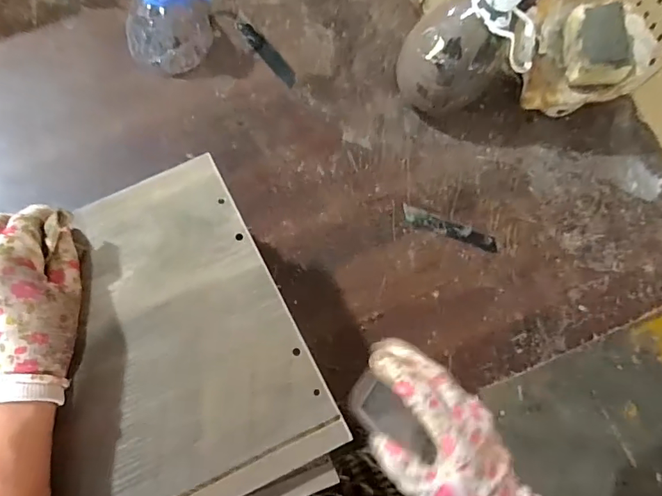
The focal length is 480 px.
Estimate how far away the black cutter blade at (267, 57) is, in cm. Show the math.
Edge pixels: (237, 20), (295, 83)
Physical size ≈ 9.2 cm
Apparent size = sqrt((295 - 237)^2 + (83 - 20)^2) = 86 px
Depth = focal length * physical size / apparent size = 480 * 9.2 / 86 = 51.3 cm
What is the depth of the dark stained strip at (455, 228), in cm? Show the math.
Edge pixels: (402, 213), (497, 244)
Physical size ≈ 10.1 cm
Apparent size = sqrt((497 - 402)^2 + (244 - 213)^2) = 100 px
Depth = focal length * physical size / apparent size = 480 * 10.1 / 100 = 48.5 cm
